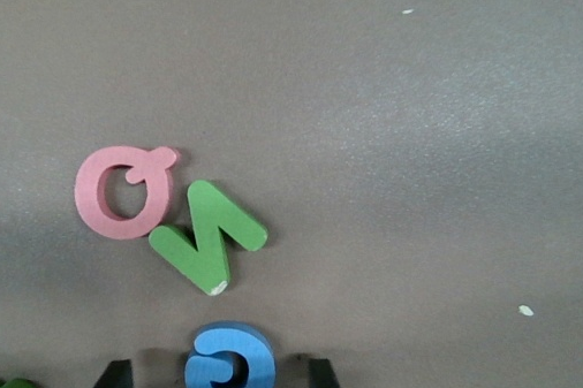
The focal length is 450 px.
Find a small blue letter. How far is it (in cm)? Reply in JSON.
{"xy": [229, 369], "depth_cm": 15.4}
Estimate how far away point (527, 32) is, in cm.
15.0
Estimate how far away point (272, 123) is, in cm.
15.5
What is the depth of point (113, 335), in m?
0.16
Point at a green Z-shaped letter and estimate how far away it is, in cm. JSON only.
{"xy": [202, 260], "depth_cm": 15.2}
